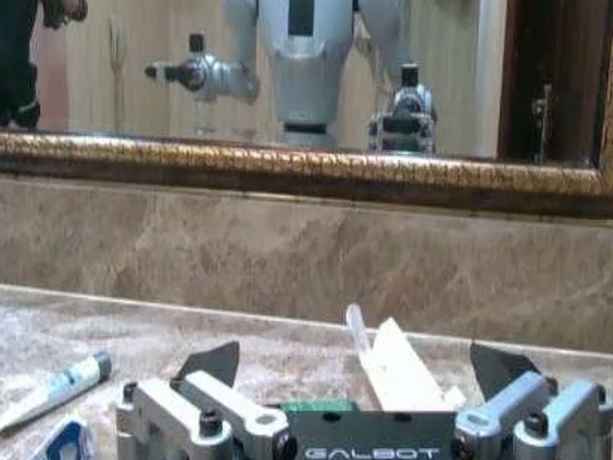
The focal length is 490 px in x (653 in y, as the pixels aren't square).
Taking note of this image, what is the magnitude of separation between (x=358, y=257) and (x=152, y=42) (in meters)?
2.66

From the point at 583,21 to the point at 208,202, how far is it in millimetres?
1153

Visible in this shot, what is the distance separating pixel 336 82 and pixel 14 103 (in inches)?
44.55

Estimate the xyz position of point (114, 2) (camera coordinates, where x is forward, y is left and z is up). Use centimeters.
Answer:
(257.8, 101.5, 90.3)

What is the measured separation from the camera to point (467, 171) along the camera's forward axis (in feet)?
1.89

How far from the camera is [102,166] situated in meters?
0.69

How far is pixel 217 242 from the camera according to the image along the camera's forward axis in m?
0.68

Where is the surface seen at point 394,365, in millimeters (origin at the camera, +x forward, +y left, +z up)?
(519, -94, -107)

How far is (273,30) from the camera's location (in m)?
1.40

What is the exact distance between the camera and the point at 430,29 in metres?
2.96

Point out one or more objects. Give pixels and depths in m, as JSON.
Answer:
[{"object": "tubes", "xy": [51, 393], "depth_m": 0.498}, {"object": "wrapper", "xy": [394, 368], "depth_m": 0.517}]

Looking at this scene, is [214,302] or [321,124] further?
[321,124]

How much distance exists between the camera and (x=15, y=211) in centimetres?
73.2

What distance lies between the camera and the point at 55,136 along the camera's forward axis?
68.8cm

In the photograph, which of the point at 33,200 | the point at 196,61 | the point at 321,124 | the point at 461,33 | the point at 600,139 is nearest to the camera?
the point at 600,139

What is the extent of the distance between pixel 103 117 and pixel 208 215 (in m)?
2.13

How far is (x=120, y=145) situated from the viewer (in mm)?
658

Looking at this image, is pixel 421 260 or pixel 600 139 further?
pixel 421 260
